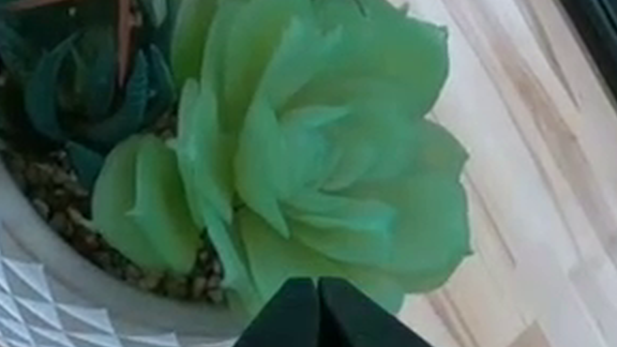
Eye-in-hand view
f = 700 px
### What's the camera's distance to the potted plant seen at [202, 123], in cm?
It's about 14.1 cm away.

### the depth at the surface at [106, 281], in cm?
The depth is 15.3 cm.

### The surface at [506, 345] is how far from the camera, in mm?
It's 390 mm away.

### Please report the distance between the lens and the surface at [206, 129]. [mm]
Estimated at 142 mm.

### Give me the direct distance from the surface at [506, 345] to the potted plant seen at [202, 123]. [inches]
Best guess: 11.8 in.

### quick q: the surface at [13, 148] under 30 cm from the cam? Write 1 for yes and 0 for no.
1

